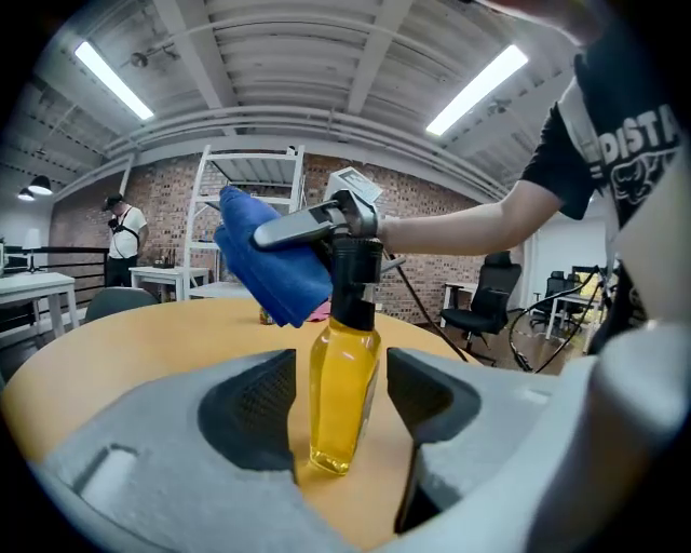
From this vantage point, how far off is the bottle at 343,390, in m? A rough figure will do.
about 0.09 m

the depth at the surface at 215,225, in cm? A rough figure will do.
about 168 cm

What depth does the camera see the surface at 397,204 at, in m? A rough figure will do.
about 2.21 m

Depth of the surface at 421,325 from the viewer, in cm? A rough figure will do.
about 246 cm

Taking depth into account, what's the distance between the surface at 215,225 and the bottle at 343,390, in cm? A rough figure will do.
about 237 cm

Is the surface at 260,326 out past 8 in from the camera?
yep

